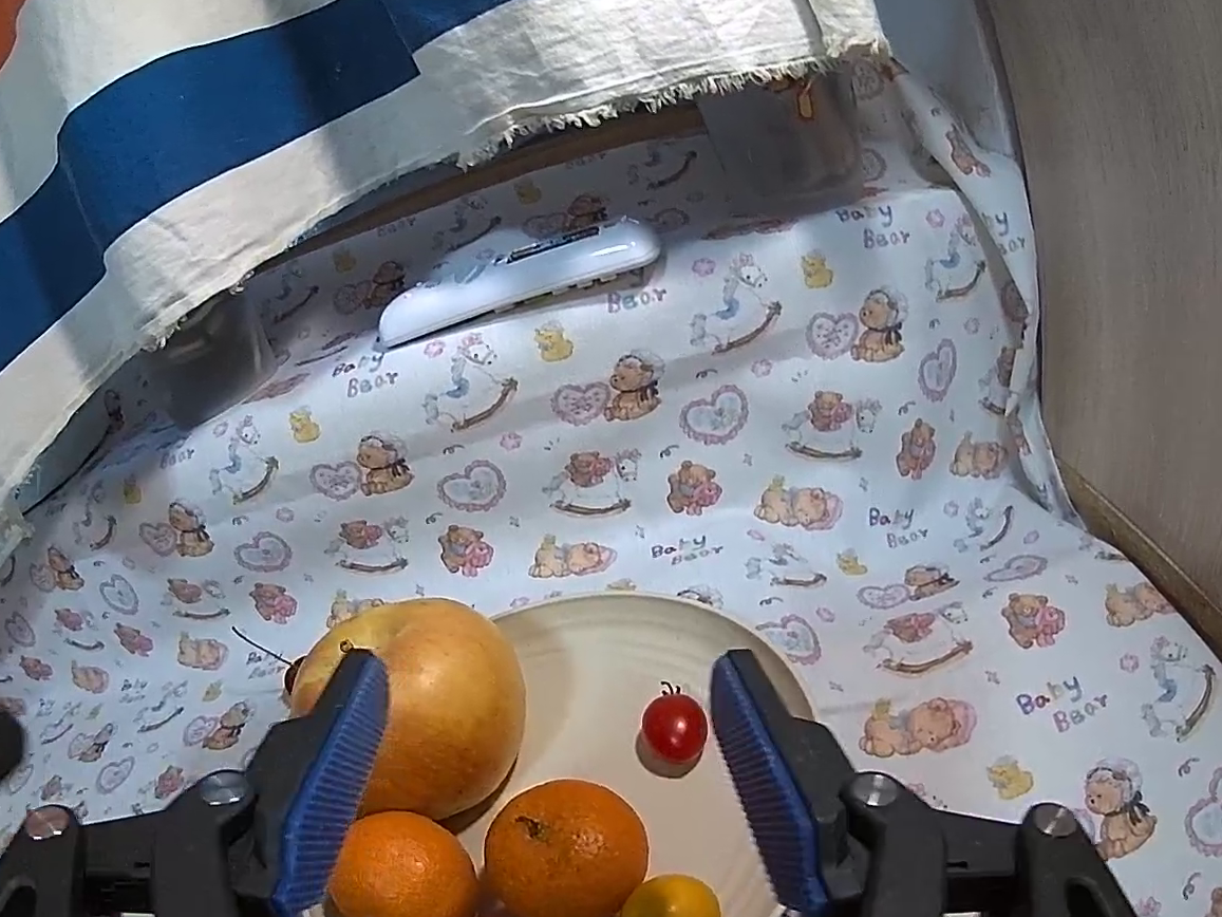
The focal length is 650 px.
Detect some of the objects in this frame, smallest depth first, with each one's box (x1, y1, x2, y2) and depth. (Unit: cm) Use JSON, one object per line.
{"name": "large yellow pear", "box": [290, 598, 525, 820], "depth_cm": 19.7}
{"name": "red cherry tomato", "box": [642, 691, 708, 766], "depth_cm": 21.6}
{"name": "white plastic device", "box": [378, 218, 661, 348], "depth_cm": 28.5}

